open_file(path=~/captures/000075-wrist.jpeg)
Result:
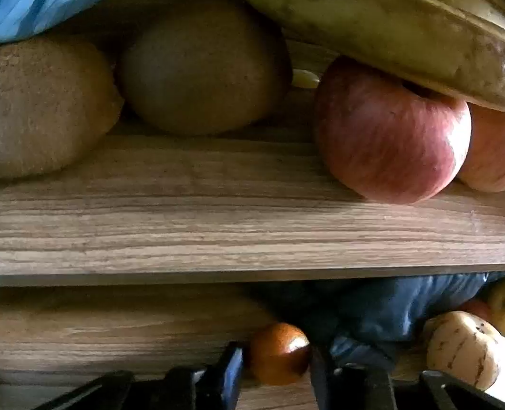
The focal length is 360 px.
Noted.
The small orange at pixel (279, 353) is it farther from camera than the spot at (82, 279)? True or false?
true
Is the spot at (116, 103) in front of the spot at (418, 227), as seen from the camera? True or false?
true
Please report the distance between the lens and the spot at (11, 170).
9.8 centimetres
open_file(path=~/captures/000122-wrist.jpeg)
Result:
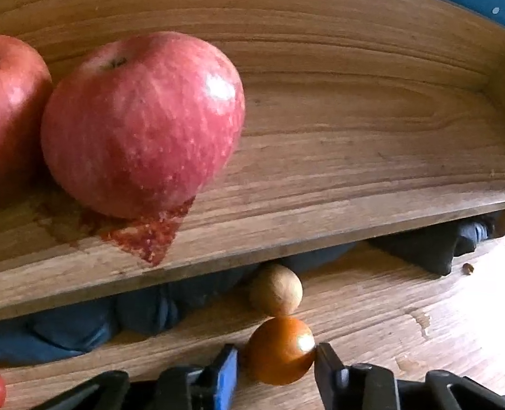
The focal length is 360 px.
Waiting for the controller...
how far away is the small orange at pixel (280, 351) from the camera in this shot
13.5 centimetres
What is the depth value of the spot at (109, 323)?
15.3 centimetres
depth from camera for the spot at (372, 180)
15.7 centimetres
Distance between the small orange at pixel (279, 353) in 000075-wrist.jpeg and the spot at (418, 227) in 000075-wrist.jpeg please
8.1 centimetres
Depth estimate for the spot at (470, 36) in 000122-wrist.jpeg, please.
19.5 centimetres
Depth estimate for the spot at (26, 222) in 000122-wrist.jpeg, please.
11.9 centimetres
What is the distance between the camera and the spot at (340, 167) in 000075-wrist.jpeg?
12.1 centimetres
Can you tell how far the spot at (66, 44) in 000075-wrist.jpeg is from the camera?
9.6 centimetres
